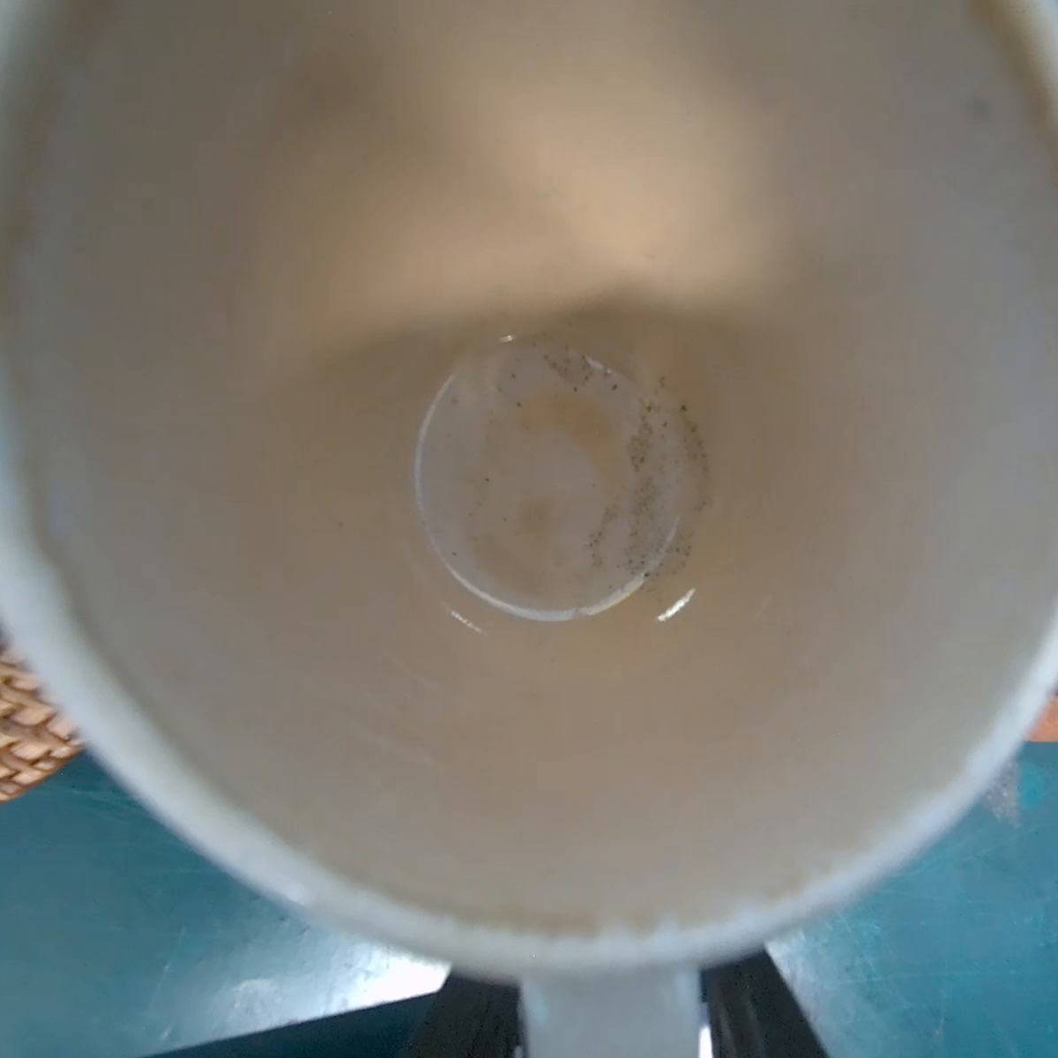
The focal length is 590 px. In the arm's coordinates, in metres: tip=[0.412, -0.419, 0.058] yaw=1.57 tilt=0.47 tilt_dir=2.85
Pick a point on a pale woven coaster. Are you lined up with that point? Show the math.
Pale woven coaster: at (1, 743)
Spot straight below the gripper: (577, 812)
Gap right in the image ≈ -0.115 m
Gap up in the image ≈ 0.021 m
Image right, in the arm's axes = (cos(yaw), sin(yaw)) = (cos(1.57), sin(1.57)) = (0.001, 1.000)
Image up, in the arm's axes = (-sin(yaw), cos(yaw)) = (-1.000, 0.001)
Move = gap right * image right + gap up * image up = -0.115 * (0.001, 1.000) + 0.021 * (-1.000, 0.001) = (-0.021, -0.115) m
Target = tip + move = (0.412, -0.419) + (-0.021, -0.115) = (0.391, -0.534) m
Distance to move = sqrt((-0.021)^2 + (-0.115)^2) = 0.117 m
Lined up (within 0.02 m)? 0.117 >= 0.02, so no
